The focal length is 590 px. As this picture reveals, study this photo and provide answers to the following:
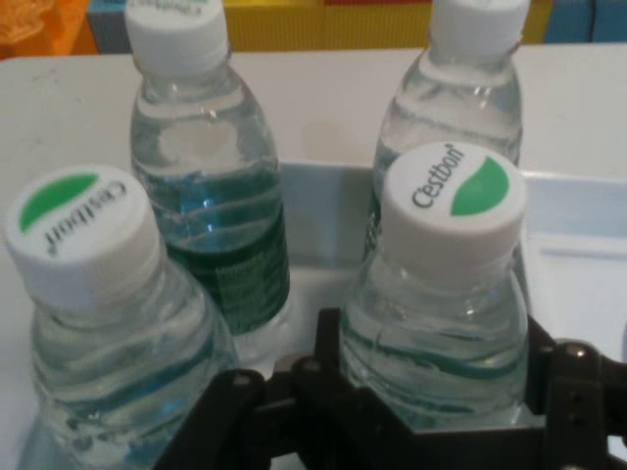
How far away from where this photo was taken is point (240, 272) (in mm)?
260

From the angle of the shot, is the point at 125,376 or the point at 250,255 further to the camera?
the point at 250,255

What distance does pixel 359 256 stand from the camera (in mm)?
364

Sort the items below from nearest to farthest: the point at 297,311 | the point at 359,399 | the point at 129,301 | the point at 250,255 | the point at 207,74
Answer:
the point at 359,399 → the point at 129,301 → the point at 207,74 → the point at 250,255 → the point at 297,311

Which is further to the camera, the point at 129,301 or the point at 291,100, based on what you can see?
the point at 291,100

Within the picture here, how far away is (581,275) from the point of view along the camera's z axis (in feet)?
0.878

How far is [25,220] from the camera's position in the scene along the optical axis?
131 mm

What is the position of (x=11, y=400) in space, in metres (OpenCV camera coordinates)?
(-0.156, 0.086, 0.308)

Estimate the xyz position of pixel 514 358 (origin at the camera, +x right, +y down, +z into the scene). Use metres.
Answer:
(0.052, 0.032, 0.154)

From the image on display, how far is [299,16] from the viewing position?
0.722 m

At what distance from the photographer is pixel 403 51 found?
20.66 inches

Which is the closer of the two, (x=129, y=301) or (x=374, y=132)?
(x=129, y=301)

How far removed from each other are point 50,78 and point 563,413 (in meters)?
0.497

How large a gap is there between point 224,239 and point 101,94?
0.296 metres

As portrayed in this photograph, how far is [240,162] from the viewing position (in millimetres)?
229

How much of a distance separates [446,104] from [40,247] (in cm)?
15.5

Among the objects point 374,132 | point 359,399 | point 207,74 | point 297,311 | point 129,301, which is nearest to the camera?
point 359,399

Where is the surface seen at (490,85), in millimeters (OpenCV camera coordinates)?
(65, -55, 219)

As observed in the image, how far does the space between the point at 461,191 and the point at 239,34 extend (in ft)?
2.162

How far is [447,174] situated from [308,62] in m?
0.398

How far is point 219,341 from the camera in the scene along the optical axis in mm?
177

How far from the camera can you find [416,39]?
0.740m

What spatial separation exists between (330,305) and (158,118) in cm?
17.0
